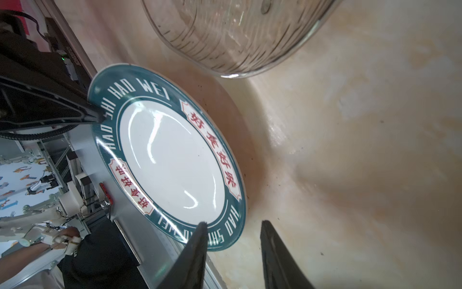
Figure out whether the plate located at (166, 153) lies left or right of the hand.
left
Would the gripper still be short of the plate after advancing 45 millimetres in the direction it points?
yes
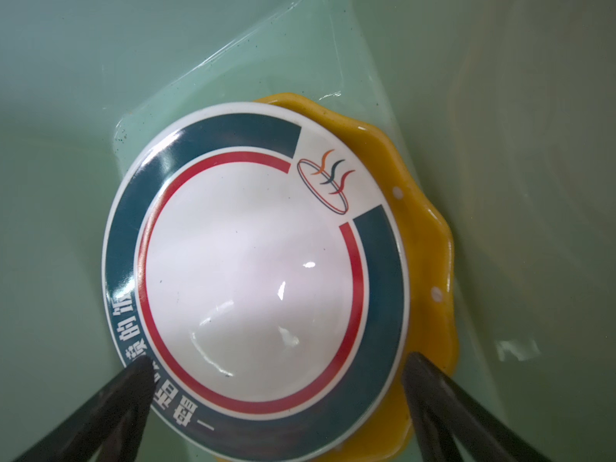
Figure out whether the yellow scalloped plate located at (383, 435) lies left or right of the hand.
right
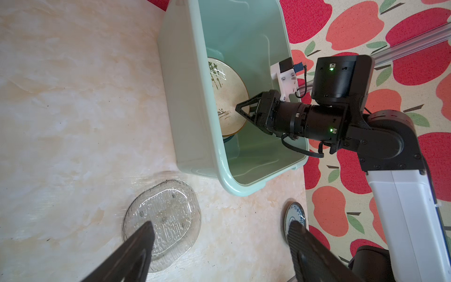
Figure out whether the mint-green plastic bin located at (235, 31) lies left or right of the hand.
right
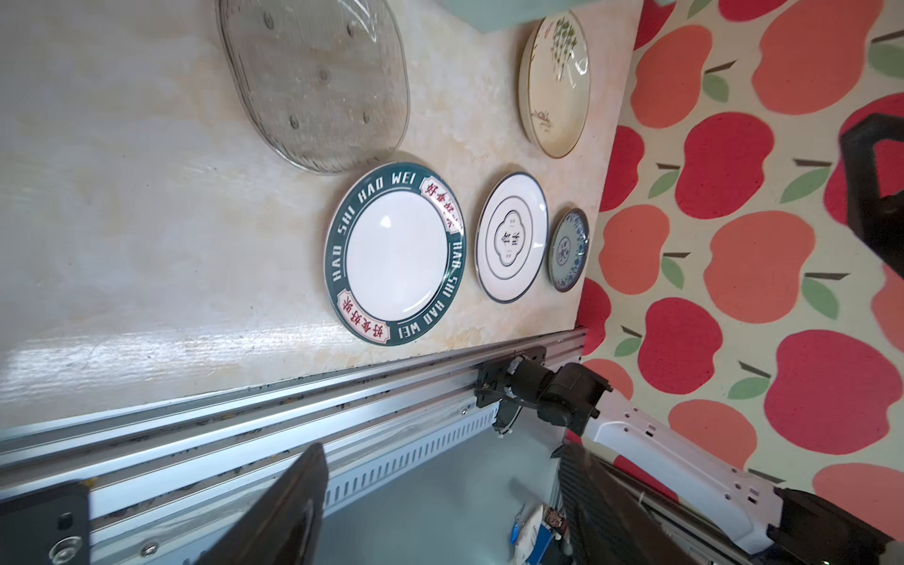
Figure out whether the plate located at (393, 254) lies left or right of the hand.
left
